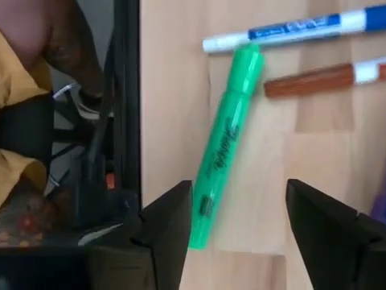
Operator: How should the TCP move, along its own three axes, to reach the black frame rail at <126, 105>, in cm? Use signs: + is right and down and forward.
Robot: -7.3, -1.8, 8.2
